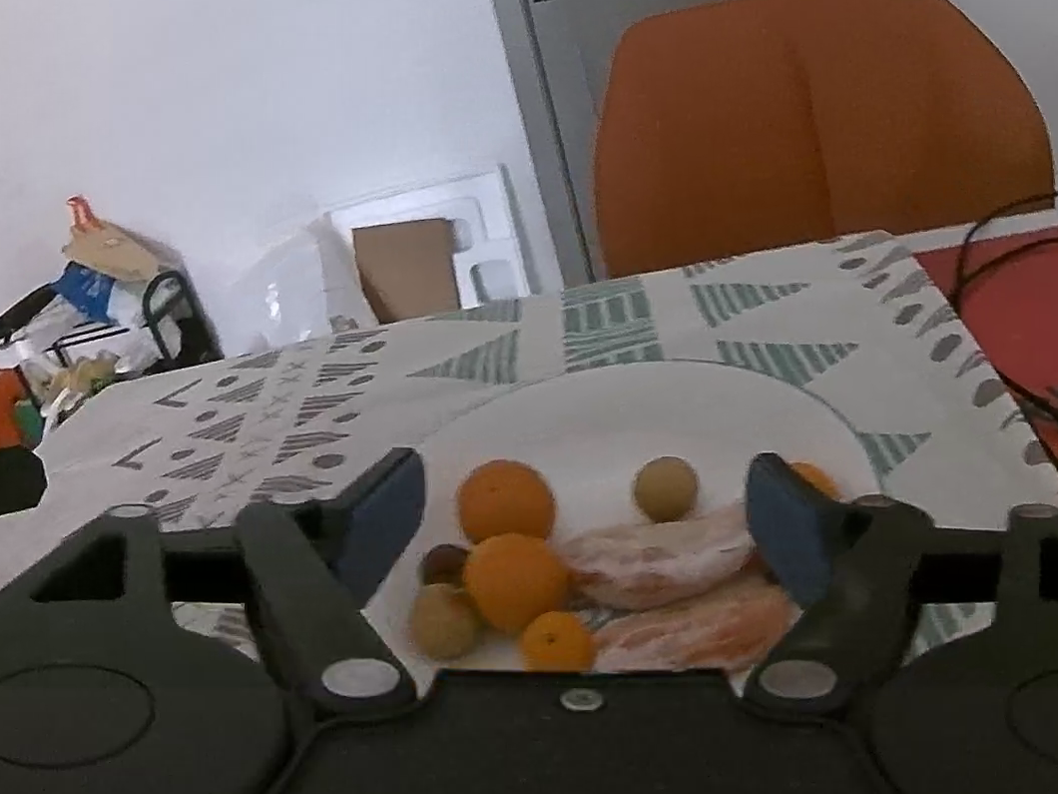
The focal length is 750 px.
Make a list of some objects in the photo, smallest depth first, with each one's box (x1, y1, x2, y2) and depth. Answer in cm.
wrapped sausage: [594, 575, 799, 672], 21.9 cm
orange fruit: [520, 611, 594, 672], 22.9 cm
brown round fruit: [409, 583, 481, 661], 24.2 cm
orange fruit: [462, 533, 570, 635], 24.7 cm
wrapped sausage: [558, 502, 755, 611], 25.2 cm
brown round fruit: [419, 543, 468, 586], 27.2 cm
orange fruit: [457, 459, 556, 544], 28.5 cm
brown round fruit: [633, 455, 699, 522], 29.0 cm
white plate: [365, 362, 880, 688], 33.7 cm
clear plastic bag: [211, 216, 378, 357], 164.0 cm
brown paper bag: [63, 196, 162, 284], 169.0 cm
cardboard box: [352, 218, 460, 324], 176.2 cm
white foam box: [329, 169, 532, 308], 178.4 cm

